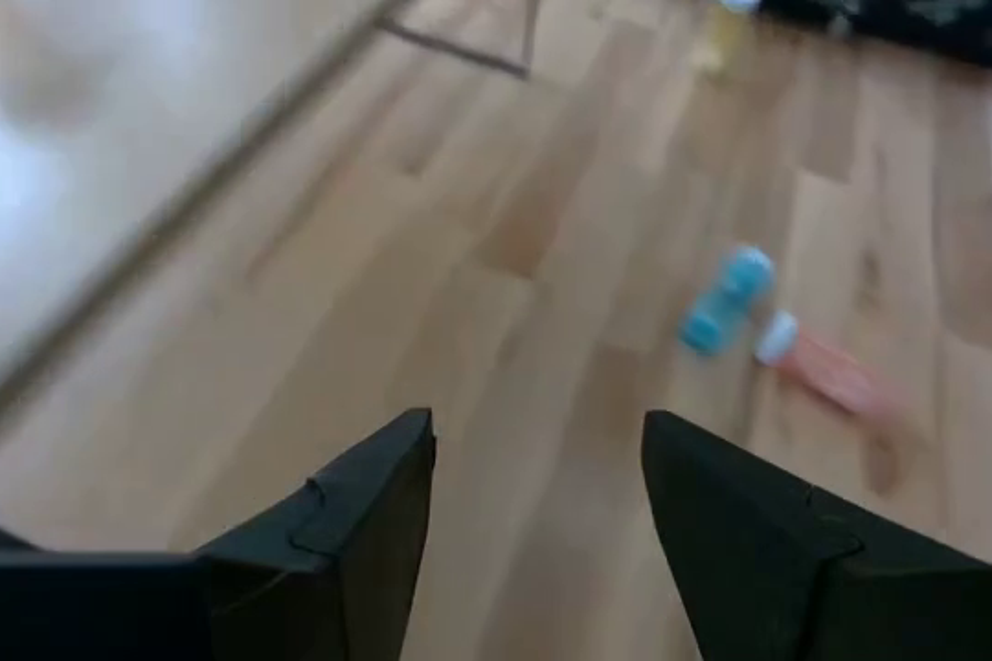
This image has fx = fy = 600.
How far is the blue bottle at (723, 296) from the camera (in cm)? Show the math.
Physical span: about 2.4 cm
Edge pixels: (709, 286), (746, 314)
Span in the image = sqrt((746 - 709)^2 + (314 - 286)^2) = 46 px
Depth = focal length * physical span / span in the image = 600 * 2.4 / 46 = 31.3 cm
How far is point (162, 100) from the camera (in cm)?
38.8
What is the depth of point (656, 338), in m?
0.320
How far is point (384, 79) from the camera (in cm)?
41.6
